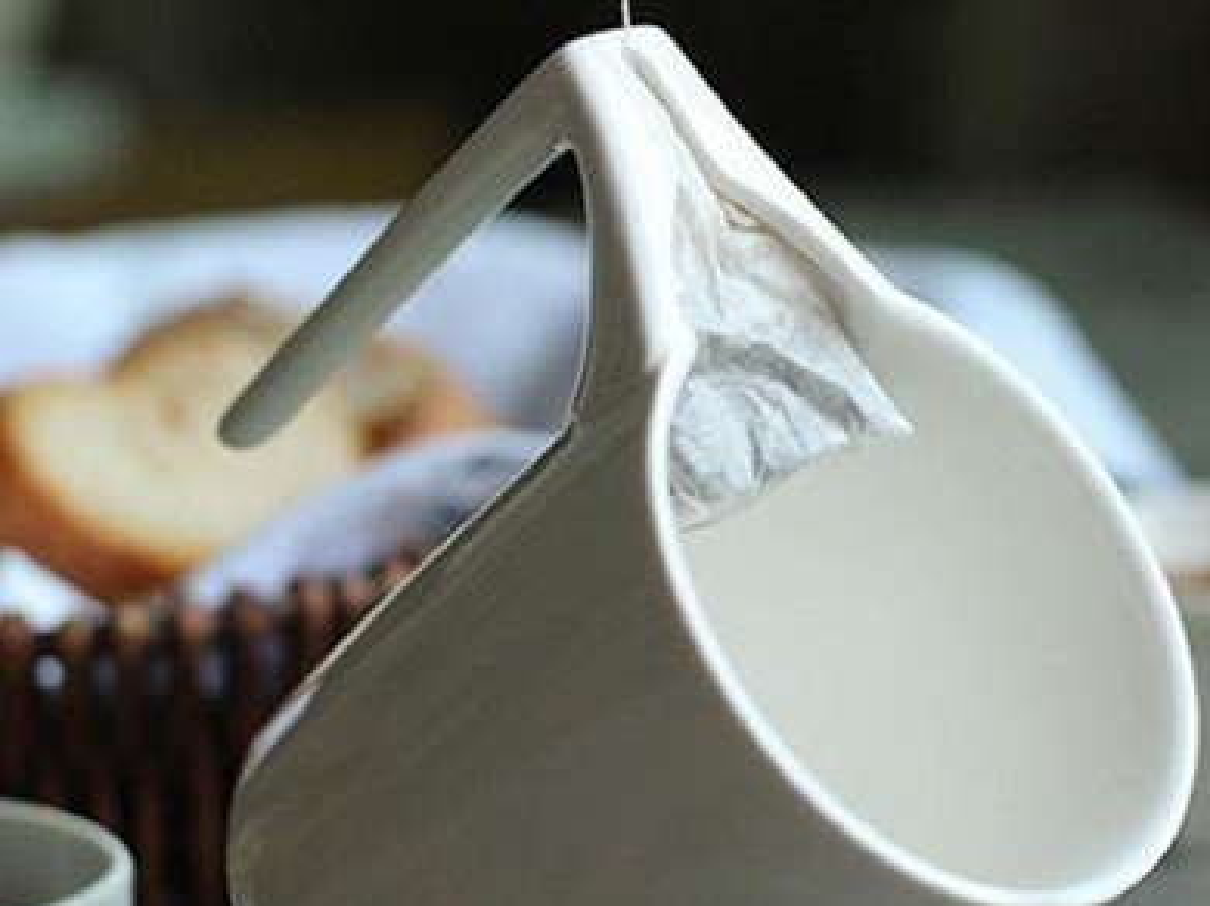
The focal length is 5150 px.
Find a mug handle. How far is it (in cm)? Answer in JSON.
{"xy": [476, 193], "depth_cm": 64.7}
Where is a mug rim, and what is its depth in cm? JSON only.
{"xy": [820, 792], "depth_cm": 58.6}
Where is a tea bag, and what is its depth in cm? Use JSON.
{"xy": [758, 361], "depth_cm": 62.6}
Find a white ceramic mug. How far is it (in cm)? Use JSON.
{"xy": [696, 712], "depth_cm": 58.5}
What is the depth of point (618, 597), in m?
0.59
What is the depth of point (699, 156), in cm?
64.0
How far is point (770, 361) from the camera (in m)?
0.63
